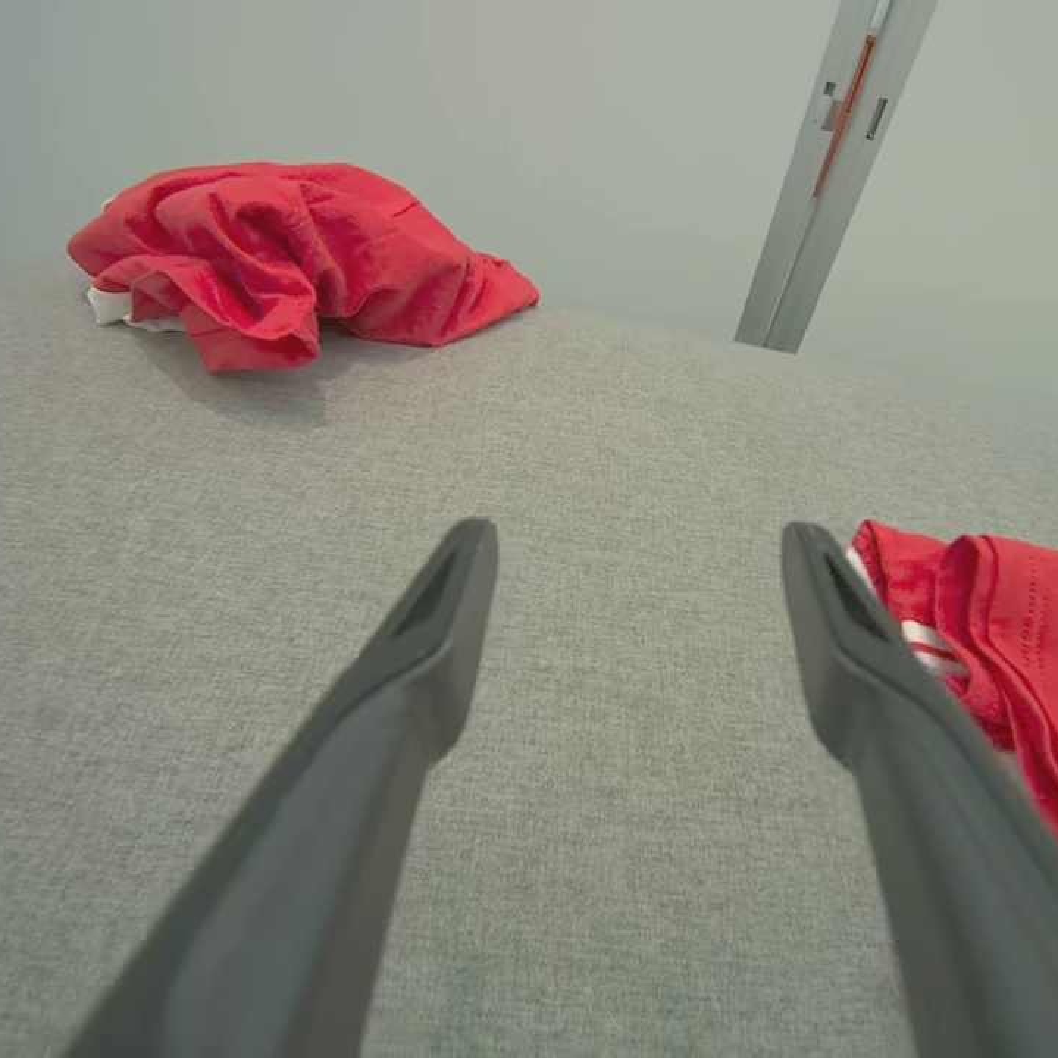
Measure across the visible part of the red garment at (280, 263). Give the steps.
Physical span ≈ 16.9 cm
Edge pixels: (94, 279), (467, 249)
Span in the image = √((467 - 94)² + (279 - 249)²) = 374 px
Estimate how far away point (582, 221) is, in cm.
71.1
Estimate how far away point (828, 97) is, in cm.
64.3
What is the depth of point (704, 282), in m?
0.750
